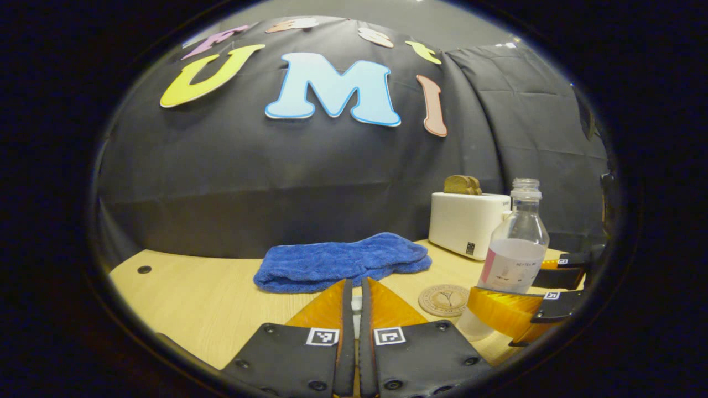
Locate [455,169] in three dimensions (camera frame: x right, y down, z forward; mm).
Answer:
(383, -143, 577)

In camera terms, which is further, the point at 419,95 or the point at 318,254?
the point at 419,95

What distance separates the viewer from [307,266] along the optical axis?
0.300 m

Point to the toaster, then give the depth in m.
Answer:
[467, 224], 0.350 m

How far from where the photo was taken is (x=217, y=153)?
31.4 cm

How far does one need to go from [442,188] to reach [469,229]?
25.2 centimetres

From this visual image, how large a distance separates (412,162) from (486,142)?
1.478ft

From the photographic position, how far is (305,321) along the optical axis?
72mm

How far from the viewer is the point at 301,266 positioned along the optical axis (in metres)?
0.303

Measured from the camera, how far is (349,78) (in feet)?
1.327

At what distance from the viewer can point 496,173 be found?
1.878 ft

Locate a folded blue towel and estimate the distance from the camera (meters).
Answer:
(343, 262), 0.321 meters

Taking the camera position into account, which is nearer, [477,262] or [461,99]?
[477,262]

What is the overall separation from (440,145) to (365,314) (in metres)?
0.626

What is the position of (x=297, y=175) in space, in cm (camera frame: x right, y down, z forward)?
(-13.0, -7.4, 39.3)

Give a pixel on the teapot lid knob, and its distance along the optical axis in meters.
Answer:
[357,309], 0.091 meters

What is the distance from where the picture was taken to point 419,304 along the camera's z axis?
21.1 centimetres

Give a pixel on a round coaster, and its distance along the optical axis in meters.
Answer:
(444, 299), 0.204 meters

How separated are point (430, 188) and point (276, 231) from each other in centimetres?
47.5

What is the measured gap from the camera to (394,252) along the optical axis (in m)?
0.360

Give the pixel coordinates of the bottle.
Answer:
(517, 249)

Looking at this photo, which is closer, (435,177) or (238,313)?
(238,313)
